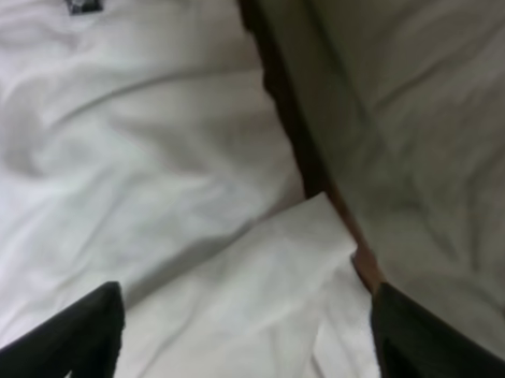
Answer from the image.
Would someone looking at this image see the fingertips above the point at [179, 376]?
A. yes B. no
A

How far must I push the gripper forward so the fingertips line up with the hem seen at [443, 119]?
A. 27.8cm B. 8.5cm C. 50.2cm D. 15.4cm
B

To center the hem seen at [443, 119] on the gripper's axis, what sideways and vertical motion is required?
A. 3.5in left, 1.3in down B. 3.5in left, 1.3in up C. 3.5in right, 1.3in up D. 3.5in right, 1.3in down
C

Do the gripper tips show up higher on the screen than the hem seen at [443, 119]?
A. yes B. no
B

